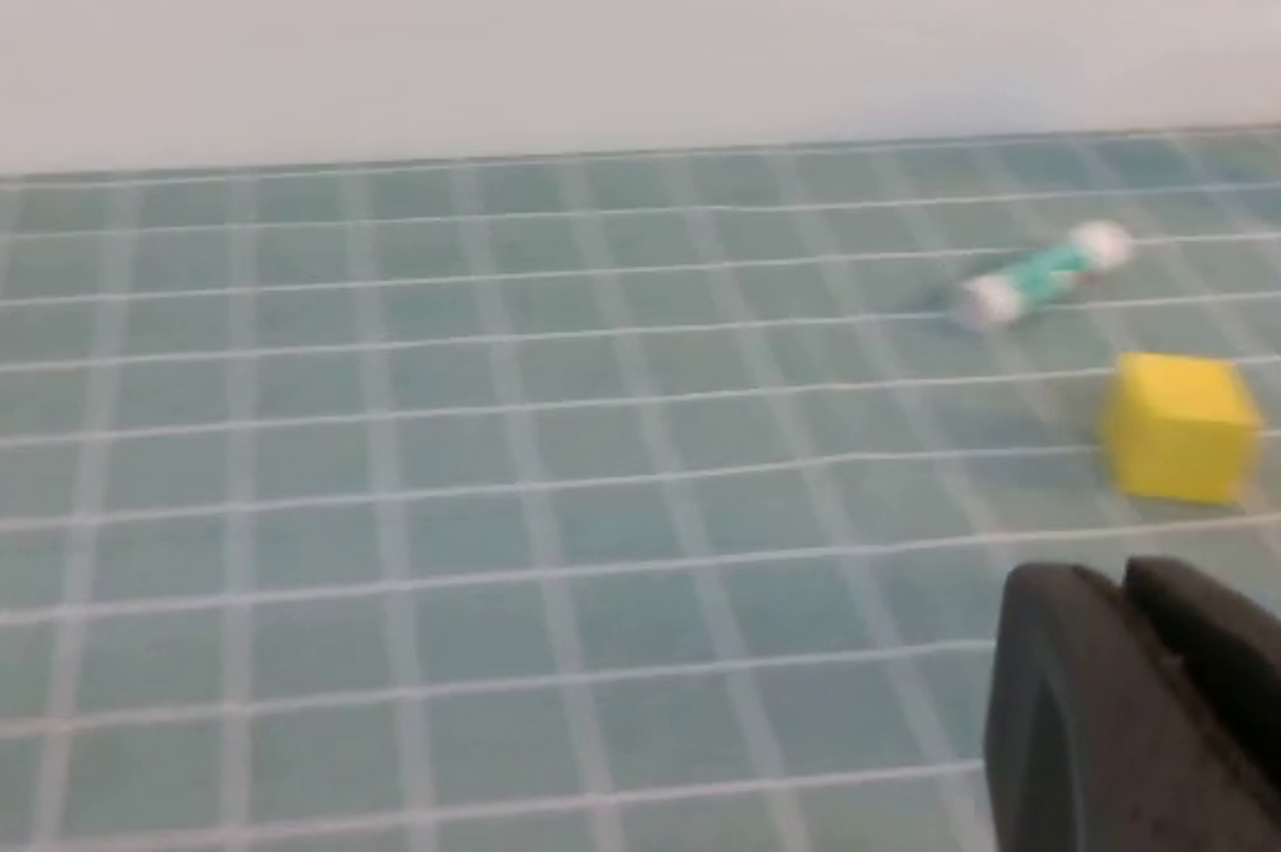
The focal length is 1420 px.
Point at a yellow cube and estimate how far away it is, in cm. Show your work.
Position in the image: (1179, 417)
Edges: (1173, 496), (1188, 359)
Size in the image = sqrt((1188 - 1173)**2 + (496 - 359)**2) = 138 px
Real size ~ 4.6 cm
Depth = focal length * real size / size in the image = 1420 * 4.6 / 138 = 47.3 cm
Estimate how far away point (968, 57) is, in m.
0.65
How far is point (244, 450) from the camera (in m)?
0.48
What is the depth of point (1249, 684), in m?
0.09
